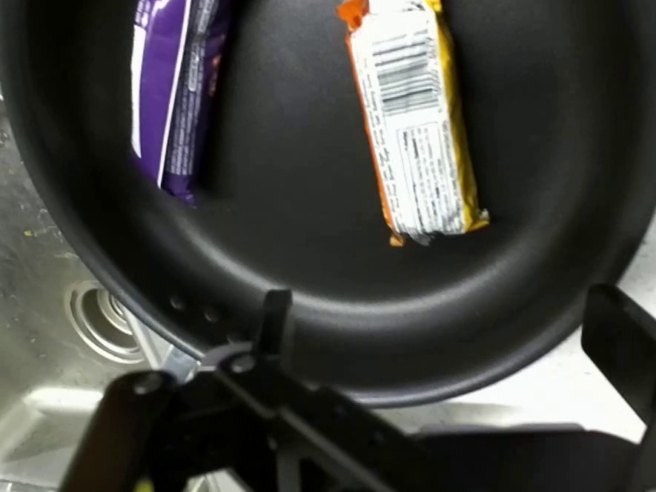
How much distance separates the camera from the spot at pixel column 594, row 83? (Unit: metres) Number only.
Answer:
0.211
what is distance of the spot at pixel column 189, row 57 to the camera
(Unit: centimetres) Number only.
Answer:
25.3
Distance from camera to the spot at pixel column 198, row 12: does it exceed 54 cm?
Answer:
No.
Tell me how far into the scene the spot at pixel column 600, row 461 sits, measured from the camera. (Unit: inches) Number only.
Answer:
3.5
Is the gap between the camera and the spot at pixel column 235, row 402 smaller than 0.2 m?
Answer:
Yes.
